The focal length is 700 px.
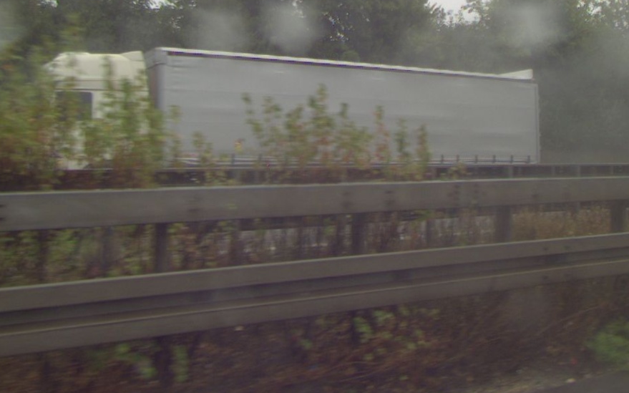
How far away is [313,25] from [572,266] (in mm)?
31427

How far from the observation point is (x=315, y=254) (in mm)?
4475

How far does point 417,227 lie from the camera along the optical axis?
5.00 meters

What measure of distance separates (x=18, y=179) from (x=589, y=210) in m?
21.7

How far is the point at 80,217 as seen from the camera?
12.2 ft

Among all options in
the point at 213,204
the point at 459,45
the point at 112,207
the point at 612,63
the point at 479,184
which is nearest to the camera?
the point at 112,207

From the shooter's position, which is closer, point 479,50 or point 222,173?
point 222,173

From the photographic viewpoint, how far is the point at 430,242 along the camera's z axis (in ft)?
16.6

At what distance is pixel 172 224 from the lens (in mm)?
3891

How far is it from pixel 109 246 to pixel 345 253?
4.54 feet

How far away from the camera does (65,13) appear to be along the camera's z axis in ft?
92.4

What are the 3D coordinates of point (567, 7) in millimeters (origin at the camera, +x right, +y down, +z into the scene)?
(15311, -10954, 41543)

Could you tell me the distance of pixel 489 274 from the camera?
4820mm

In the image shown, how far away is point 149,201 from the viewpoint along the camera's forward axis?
3876 millimetres

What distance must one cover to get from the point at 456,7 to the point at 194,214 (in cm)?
3796

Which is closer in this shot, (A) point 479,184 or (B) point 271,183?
(B) point 271,183

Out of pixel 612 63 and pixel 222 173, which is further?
pixel 612 63

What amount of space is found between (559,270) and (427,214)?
1.03 meters

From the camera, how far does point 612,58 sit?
41.7 m

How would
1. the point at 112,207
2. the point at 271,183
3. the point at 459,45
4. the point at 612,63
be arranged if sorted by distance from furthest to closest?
the point at 612,63 > the point at 459,45 > the point at 271,183 > the point at 112,207

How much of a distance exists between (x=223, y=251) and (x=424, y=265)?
52.8 inches

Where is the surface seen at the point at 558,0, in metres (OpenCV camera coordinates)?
(15.17, -11.66, 42.67)

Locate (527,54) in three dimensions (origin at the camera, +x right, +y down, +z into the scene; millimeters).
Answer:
(13294, -8567, 43300)
